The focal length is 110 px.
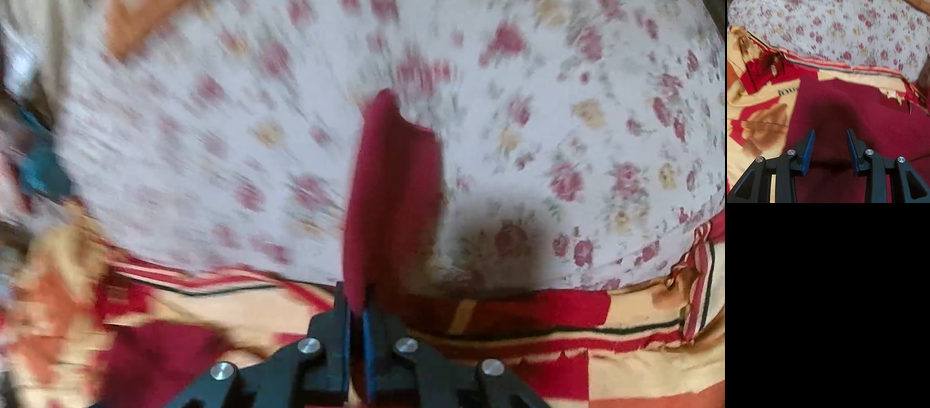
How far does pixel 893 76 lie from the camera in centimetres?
28.4

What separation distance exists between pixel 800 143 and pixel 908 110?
0.871 ft

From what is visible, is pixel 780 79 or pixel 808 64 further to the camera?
pixel 808 64

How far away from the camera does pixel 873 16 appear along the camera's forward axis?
22.5 centimetres

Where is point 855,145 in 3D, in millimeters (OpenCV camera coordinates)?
(23, 38, 85)

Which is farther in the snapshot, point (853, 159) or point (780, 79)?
point (780, 79)

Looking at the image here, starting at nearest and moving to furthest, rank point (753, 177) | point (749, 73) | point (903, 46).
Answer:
point (753, 177)
point (749, 73)
point (903, 46)

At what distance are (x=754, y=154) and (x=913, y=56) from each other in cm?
47.8

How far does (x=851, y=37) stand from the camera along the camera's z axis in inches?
10.32

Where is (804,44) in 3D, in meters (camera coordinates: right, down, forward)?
(-0.070, -0.167, 0.279)

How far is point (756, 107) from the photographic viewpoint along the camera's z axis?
0.20 m

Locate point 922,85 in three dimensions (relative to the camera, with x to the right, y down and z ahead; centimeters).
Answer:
(32.5, -5.7, 27.0)

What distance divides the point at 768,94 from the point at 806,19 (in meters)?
0.24

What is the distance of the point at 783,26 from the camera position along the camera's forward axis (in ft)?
0.85

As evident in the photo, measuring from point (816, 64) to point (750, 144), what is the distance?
253mm

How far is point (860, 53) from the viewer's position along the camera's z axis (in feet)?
0.91

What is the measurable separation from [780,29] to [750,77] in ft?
0.59

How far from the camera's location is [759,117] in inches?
7.05

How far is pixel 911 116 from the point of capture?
20.6 centimetres

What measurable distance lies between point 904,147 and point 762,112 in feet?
0.94

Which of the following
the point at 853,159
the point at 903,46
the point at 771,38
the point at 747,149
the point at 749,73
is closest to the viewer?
the point at 853,159

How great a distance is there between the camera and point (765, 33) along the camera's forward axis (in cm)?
26.7
